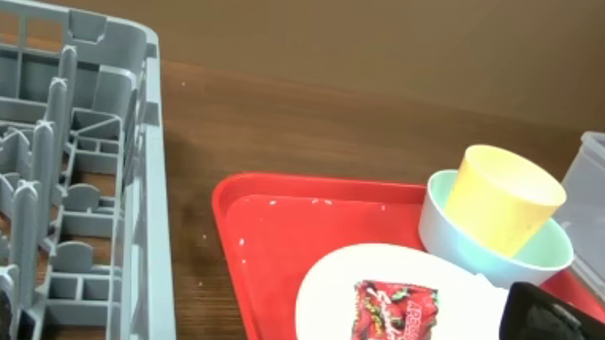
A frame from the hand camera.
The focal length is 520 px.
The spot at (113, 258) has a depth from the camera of 31.7 cm.
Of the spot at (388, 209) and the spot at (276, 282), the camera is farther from the spot at (388, 209).
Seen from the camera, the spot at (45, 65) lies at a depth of 39.1 cm.
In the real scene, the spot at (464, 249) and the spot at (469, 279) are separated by 2.3 cm, point to point.
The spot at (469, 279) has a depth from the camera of 39.8 cm.
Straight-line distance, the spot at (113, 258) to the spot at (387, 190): 25.4 cm.
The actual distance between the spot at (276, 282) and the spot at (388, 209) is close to 15.7 cm.
